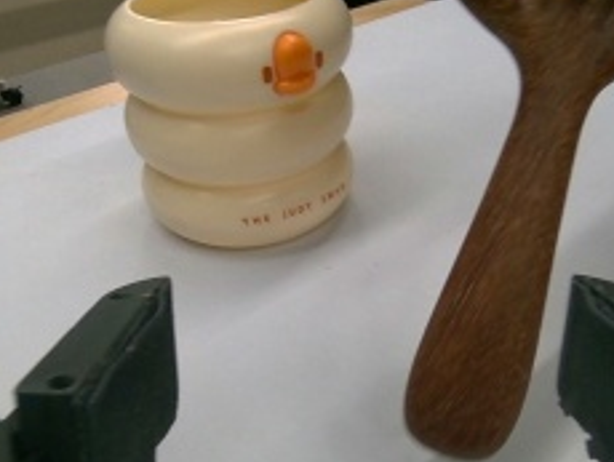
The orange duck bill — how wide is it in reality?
About 1.7 centimetres.
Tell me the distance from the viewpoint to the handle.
About 13.8 centimetres.
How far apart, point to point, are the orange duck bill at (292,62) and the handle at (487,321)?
About 12.3 centimetres.
